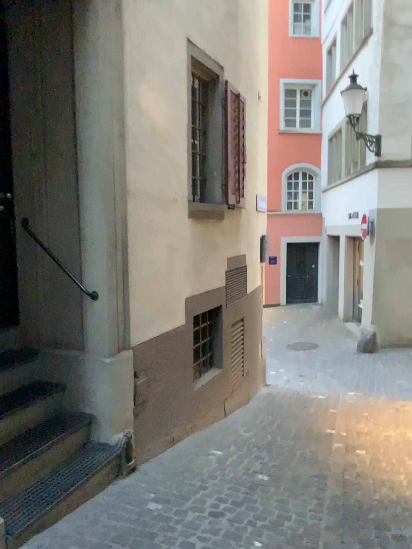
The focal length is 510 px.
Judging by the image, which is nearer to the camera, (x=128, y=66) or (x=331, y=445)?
(x=128, y=66)

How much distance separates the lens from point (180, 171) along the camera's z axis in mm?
4334

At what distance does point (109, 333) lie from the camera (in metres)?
3.28

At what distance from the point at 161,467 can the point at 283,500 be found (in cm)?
88

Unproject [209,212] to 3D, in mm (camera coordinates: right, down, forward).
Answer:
(35, -606, 4908)

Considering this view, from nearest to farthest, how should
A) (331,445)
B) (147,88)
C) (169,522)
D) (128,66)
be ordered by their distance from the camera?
1. (169,522)
2. (128,66)
3. (147,88)
4. (331,445)

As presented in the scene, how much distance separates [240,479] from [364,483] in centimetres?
89

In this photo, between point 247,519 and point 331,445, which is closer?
point 247,519

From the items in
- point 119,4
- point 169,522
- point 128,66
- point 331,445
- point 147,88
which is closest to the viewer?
point 169,522

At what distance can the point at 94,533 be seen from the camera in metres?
2.58

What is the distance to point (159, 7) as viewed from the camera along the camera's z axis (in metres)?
3.85

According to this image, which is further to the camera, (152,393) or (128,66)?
(152,393)

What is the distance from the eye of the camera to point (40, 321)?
11.5 ft

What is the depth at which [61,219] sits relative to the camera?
3.39 m

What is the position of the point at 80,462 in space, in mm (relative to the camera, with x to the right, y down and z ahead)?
(-767, 1152, 3097)

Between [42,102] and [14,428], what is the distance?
208 centimetres

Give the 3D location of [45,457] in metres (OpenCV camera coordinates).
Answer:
(-0.93, 1.06, 2.93)

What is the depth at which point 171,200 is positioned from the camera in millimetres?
4140

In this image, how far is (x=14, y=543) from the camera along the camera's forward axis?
7.86ft

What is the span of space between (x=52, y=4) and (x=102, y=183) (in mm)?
1229

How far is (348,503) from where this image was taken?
3.25 metres

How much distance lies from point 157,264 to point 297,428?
7.07 ft

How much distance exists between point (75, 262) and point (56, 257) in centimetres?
14
